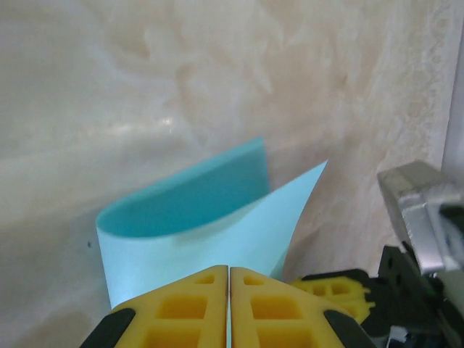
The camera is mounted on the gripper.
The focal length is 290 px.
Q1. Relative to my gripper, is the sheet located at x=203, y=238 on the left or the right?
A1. left

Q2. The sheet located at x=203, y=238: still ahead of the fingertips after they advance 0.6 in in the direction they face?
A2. Yes

